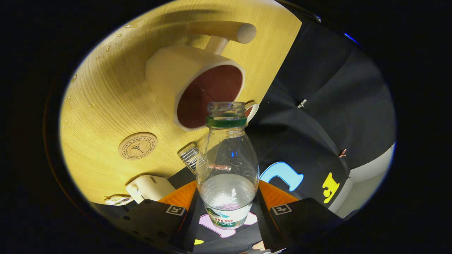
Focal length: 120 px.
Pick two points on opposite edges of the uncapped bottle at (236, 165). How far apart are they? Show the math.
Physical size ≈ 5.4 cm
Endpoints: (196, 165), (258, 165)
Size in the image = 258 − 196 = 62 px
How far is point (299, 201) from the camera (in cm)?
6.5
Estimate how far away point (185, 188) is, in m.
0.108
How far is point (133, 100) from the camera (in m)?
0.124
